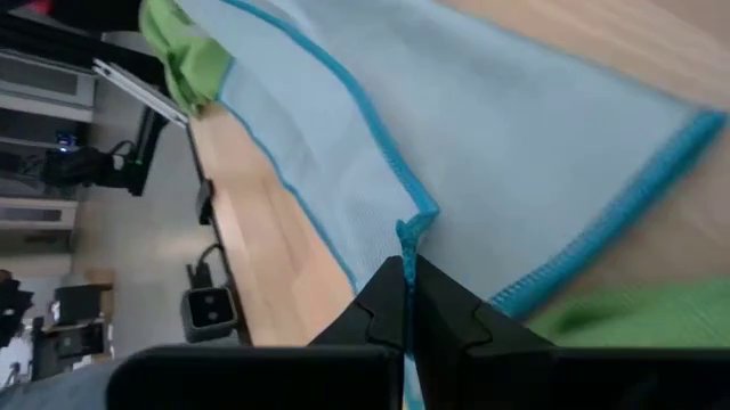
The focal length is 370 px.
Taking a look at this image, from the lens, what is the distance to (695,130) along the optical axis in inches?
4.93

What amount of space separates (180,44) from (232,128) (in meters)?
0.153

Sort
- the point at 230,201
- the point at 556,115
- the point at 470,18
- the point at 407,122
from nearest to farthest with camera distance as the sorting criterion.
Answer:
the point at 556,115 → the point at 470,18 → the point at 407,122 → the point at 230,201

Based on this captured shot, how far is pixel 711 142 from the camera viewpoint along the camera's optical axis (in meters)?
0.123

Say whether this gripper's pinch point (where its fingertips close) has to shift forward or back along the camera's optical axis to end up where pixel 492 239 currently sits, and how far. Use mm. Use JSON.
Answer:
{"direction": "forward", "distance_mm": 71}

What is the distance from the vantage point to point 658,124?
13.3 centimetres

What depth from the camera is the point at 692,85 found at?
0.418ft

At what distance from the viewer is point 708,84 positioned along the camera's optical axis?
0.408ft

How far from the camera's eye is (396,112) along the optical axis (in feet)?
0.765

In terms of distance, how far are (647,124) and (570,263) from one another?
6.0 cm

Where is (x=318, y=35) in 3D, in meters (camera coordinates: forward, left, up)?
(0.292, 0.039, 0.137)

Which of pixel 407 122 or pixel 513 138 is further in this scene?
pixel 407 122

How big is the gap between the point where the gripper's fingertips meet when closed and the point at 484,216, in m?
0.090

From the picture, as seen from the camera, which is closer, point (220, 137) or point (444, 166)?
point (444, 166)

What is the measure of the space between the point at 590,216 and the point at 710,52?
67 mm

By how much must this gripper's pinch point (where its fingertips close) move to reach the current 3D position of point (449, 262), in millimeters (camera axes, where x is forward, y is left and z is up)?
(87, -33, -10)

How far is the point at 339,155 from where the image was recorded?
0.268 m

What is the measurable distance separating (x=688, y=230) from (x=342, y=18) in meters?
0.246

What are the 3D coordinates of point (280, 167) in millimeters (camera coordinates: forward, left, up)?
(336, 79, 37)

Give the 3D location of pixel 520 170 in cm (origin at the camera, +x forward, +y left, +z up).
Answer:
(17.2, -7.1, 1.8)

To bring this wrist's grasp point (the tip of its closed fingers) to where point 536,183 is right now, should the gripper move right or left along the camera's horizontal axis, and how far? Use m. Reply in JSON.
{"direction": "right", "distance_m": 0.066}

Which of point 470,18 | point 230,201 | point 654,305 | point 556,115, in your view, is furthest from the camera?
point 230,201

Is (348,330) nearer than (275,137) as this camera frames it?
Yes

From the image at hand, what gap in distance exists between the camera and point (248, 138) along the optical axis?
0.390m

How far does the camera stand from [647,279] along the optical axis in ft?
0.440

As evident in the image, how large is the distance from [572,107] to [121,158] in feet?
2.582

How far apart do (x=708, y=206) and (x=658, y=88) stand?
46 mm
